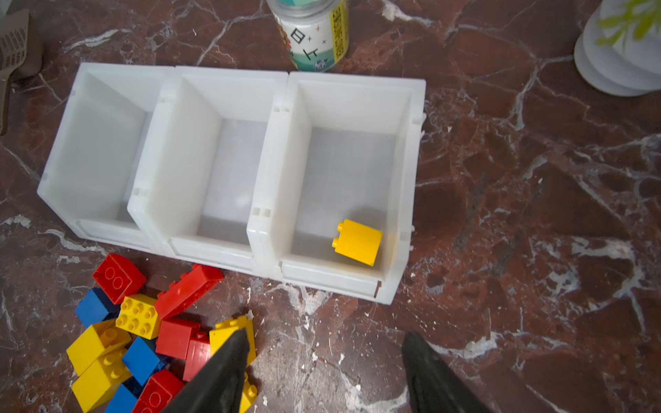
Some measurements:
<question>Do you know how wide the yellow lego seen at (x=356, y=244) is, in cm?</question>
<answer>3.8 cm</answer>
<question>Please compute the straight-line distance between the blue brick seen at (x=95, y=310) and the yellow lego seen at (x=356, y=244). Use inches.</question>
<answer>12.5 in</answer>
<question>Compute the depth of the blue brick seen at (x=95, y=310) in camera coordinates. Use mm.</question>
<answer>277 mm</answer>
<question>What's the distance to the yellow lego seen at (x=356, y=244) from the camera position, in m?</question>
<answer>0.224 m</answer>
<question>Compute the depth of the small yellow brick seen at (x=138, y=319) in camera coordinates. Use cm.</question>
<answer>26.2 cm</answer>
